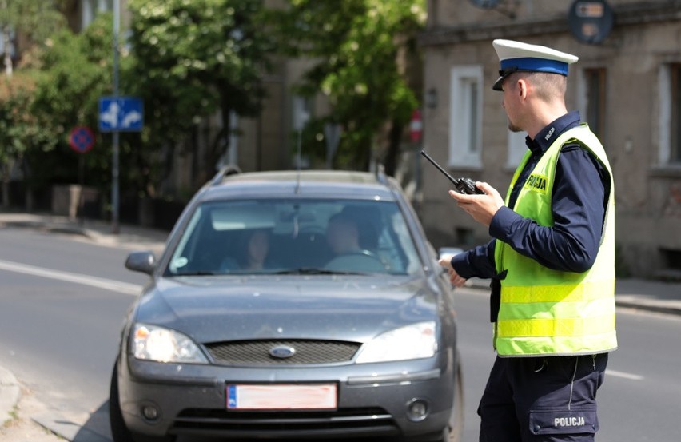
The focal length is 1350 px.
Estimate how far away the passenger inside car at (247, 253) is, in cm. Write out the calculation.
Endpoints: (228, 247), (273, 247)
Real size: about 26.4 cm
Size in pixels = 273 - 228 = 45 px
Depth = focal length * real size / size in pixels = 1350 * 26.4 / 45 = 792.0 cm
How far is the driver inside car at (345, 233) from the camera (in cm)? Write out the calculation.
Endpoints: (339, 213), (339, 254)
Real size: about 24.3 cm
Size in pixels = 254 - 213 = 41 px
Depth = focal length * real size / size in pixels = 1350 * 24.3 / 41 = 800.1 cm
